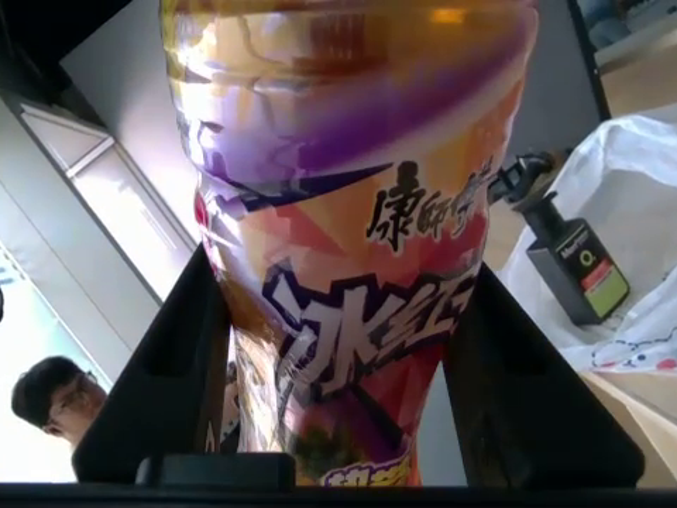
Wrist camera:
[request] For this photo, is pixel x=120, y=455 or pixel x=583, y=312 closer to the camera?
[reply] Pixel x=120, y=455
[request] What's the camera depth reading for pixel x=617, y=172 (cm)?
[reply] About 57.8 cm
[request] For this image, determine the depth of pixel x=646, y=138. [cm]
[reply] About 51.2 cm
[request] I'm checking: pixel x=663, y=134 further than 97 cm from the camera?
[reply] No
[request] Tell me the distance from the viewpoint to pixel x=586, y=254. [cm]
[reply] About 49.8 cm
